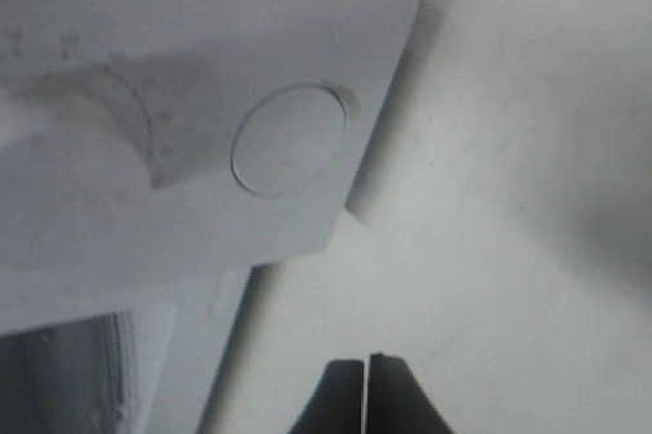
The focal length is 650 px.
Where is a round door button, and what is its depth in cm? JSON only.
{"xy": [291, 137], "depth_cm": 17.3}
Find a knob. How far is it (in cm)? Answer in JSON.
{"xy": [43, 199], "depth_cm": 12.5}
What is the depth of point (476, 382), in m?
0.193
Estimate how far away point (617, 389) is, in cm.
15.8
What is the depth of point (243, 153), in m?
0.167
